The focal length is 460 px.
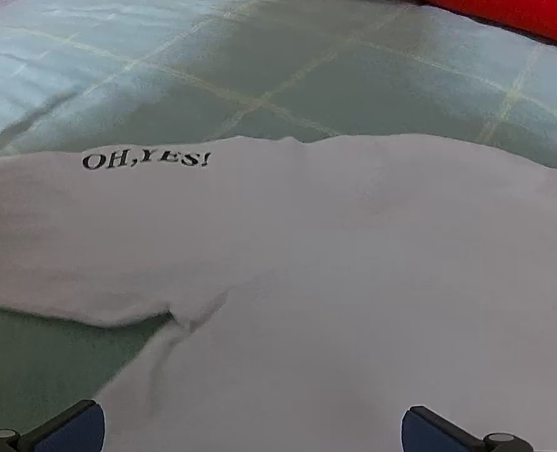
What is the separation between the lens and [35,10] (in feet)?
2.116

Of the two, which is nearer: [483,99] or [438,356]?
[438,356]

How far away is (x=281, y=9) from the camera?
47.9 cm

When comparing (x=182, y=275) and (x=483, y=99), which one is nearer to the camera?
(x=182, y=275)

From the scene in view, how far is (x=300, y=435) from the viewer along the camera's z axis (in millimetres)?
160

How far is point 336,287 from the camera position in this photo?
206mm

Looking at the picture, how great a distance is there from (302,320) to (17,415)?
0.454 feet

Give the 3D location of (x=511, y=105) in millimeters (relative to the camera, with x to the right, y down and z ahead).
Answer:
(180, -99, 322)

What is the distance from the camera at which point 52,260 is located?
0.788ft

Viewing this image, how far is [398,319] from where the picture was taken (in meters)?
0.191

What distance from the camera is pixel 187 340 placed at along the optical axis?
19.1 cm

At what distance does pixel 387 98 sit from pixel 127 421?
277 millimetres

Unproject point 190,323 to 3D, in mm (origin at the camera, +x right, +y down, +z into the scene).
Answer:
(-38, 42, 197)

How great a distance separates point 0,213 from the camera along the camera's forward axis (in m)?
0.273

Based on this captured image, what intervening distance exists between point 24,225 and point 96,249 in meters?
0.065

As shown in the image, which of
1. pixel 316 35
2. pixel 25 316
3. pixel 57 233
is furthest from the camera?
pixel 316 35

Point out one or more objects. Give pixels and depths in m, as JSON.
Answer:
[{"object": "white T-shirt", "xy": [333, 296], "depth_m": 0.202}, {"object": "bed", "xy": [208, 53], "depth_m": 0.410}]

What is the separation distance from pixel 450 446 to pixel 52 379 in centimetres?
17.4
